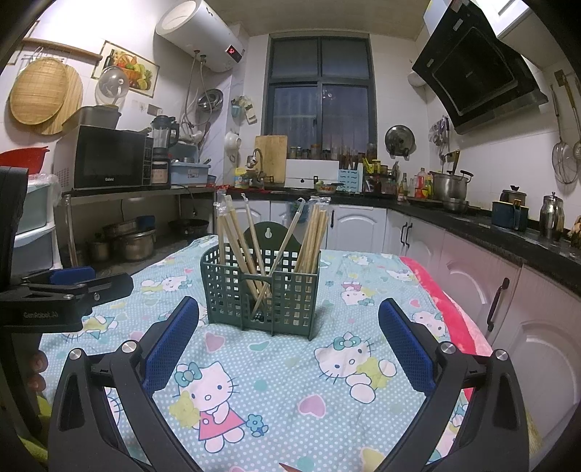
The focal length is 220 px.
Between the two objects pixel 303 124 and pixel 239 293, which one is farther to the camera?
pixel 303 124

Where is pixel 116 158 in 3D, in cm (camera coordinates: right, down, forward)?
(-74.2, -34.4, 70.0)

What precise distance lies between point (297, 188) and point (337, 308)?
174.1 centimetres

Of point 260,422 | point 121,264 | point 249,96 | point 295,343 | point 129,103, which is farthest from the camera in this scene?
point 249,96

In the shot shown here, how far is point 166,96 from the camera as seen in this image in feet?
4.12

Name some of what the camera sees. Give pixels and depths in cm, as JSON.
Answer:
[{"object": "chopsticks", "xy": [312, 236], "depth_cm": 34.3}]

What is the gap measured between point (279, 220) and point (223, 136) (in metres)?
0.96

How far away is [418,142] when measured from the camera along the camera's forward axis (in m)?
1.69

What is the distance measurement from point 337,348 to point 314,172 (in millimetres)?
1868

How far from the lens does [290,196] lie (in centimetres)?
152.0

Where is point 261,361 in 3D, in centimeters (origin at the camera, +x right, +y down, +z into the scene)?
(-3.6, 15.8, 25.6)

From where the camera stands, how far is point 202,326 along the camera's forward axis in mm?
318

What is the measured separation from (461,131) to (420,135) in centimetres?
66.1

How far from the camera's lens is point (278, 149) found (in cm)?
197.4

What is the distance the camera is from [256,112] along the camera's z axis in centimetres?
195.9

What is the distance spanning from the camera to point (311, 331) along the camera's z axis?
0.31m

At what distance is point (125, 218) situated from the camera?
113.3cm

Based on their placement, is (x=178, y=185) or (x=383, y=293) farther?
(x=178, y=185)
